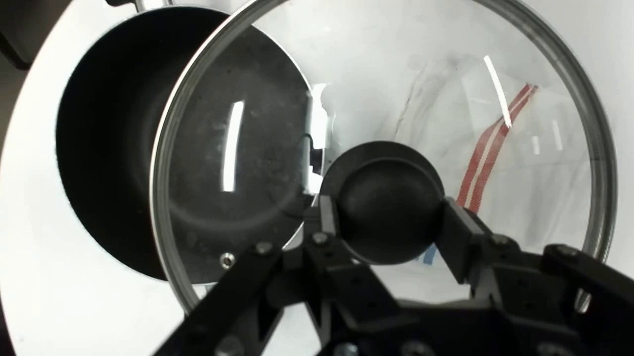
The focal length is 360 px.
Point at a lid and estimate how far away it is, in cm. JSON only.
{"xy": [448, 77], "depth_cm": 34.0}
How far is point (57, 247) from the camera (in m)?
0.468
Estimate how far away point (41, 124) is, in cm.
44.9
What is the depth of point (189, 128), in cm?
22.5
